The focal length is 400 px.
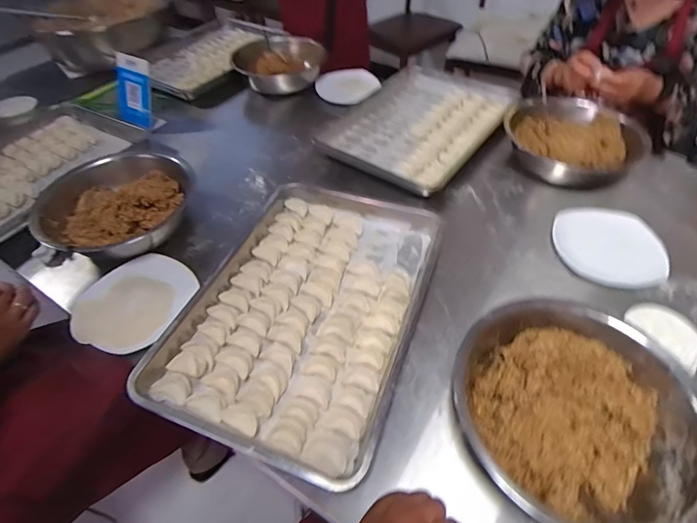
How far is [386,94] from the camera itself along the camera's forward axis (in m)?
1.13

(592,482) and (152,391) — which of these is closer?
(592,482)

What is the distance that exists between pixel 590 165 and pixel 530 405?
1.877 ft

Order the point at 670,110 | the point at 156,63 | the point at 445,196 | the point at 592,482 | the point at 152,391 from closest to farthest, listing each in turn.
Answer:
1. the point at 592,482
2. the point at 152,391
3. the point at 445,196
4. the point at 670,110
5. the point at 156,63

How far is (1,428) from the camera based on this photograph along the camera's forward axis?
0.57m

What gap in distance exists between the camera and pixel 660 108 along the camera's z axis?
37.61 inches

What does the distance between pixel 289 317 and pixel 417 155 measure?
0.48 meters

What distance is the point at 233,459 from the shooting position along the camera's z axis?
1103mm

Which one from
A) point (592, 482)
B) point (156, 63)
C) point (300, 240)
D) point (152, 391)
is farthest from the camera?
point (156, 63)

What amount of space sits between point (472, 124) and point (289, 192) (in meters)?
0.53

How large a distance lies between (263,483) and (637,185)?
1.23 m

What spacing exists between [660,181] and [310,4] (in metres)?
1.25

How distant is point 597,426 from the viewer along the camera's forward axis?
47.0 centimetres

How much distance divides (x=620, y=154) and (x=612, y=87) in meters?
0.17

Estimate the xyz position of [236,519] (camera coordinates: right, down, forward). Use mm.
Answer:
(-308, 710, 1095)

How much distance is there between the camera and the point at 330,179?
3.006ft

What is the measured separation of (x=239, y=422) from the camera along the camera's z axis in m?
0.54

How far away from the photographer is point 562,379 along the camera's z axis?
495 millimetres

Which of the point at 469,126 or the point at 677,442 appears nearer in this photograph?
the point at 677,442

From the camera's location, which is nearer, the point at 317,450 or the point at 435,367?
the point at 317,450

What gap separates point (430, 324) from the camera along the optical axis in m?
0.65

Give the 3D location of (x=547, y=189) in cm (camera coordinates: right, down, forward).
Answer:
(47.9, -17.4, 95.7)

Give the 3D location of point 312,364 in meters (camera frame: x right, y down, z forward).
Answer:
(-0.053, 0.153, 0.589)
